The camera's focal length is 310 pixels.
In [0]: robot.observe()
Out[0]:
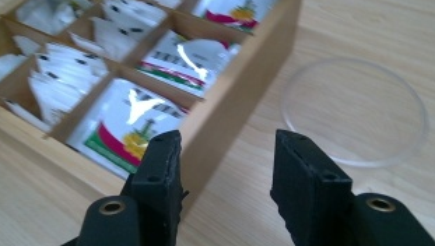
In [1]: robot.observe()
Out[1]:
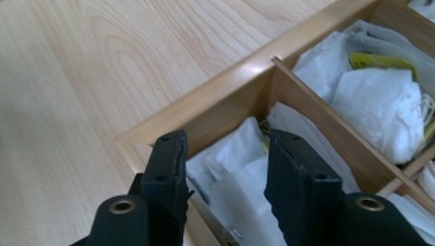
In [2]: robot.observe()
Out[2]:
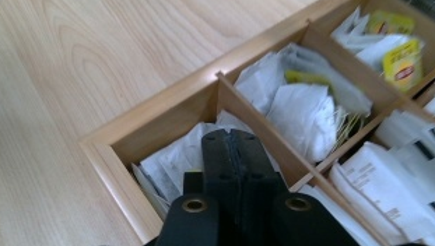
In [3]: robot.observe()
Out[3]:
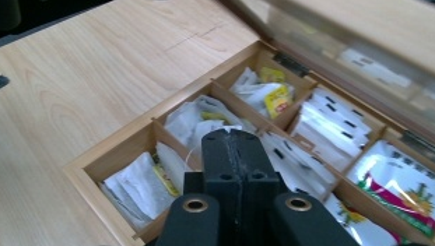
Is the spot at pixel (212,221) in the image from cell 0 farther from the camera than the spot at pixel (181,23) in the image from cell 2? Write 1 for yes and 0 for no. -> 0
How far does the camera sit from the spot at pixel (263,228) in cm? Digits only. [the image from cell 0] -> 21.7
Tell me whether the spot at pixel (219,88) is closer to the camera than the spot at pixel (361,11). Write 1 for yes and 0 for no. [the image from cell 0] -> 1
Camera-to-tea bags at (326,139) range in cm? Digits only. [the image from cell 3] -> 25.5
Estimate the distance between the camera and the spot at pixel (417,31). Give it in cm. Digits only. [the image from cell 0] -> 32.7
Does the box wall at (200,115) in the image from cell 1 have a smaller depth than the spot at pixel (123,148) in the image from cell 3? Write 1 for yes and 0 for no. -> 1
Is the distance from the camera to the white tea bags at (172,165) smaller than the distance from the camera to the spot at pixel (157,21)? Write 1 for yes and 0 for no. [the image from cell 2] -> 1
